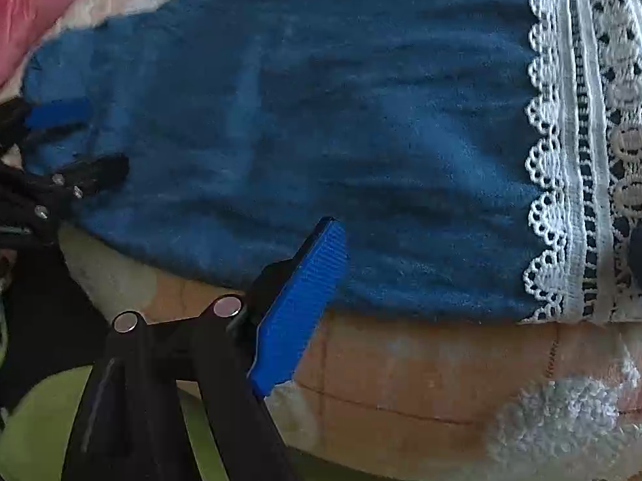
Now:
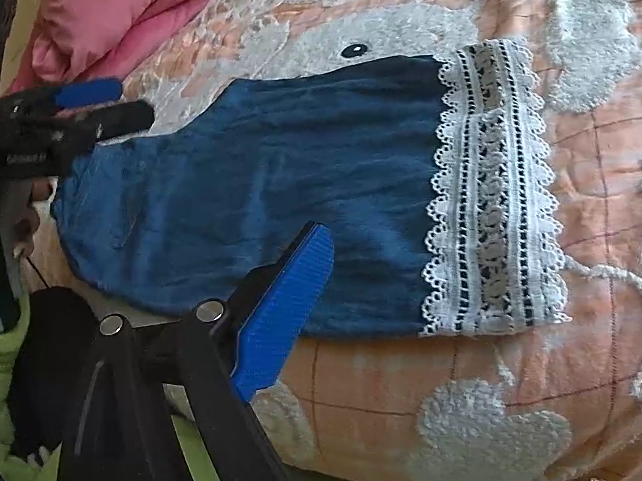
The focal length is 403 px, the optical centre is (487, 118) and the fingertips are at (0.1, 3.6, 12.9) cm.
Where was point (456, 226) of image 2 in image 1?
[573, 144]
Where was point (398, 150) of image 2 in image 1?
[466, 24]
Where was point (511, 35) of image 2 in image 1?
out of view
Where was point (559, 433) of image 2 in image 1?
out of view
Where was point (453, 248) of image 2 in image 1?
[574, 180]
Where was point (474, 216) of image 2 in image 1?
[601, 132]
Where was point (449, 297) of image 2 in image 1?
[568, 261]
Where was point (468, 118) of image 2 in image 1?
out of view
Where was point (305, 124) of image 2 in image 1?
out of view
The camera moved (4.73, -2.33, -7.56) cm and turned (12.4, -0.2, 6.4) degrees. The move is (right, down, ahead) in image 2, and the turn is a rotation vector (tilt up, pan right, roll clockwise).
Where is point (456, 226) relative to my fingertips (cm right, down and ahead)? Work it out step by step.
Match in image 1: (573, 144)
Lens distortion: small
Without the rotation = (573, 144) rotated by (-12.4, 0.2, -6.4) degrees = (585, 224)
Parallax in x = 585 - 456 = 129 px
Pixels from centre = 585 - 487 = 98 px
Depth = (focal length · move right - pixels from centre · move ahead) / parallax = (403 · 4.73 - 98 · (-7.56)) / 129 = (1906.19 - (-740.88)) / 129 = 2647.07 / 129 = 20.5 cm
Right of the camera = (x - centre x) · depth / focal length = (456 - 487) · 20.5 / 403 = -1.6 cm
Down from the camera = (y - centre y) · depth / focal length = (226 - 118) · 20.5 / 403 = 5.5 cm
Offset = (right, down, depth) - fingertips = (-1.6, 5.5, 20.5) - (0.1, 3.6, 12.9) = (-1.7, 1.9, 7.6) cm
Would closing now pinch that exact spot? no
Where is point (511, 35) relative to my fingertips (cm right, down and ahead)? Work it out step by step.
Match in image 1: out of view, so can't triangulate
Depth by eye ≈ 33.7 cm
Right of the camera = (x - centre x) · depth / focal length = (511 - 487) · 33.7 / 403 = 2.0 cm
Down from the camera = (y - centre y) · depth / focal length = (35 - 118) · 33.7 / 403 = -6.9 cm
Offset = (right, down, depth) - fingertips = (2.0, -6.9, 33.7) - (0.1, 3.6, 12.9) = (1.9, -10.5, 20.8) cm
Would closing now pinch that exact spot? no
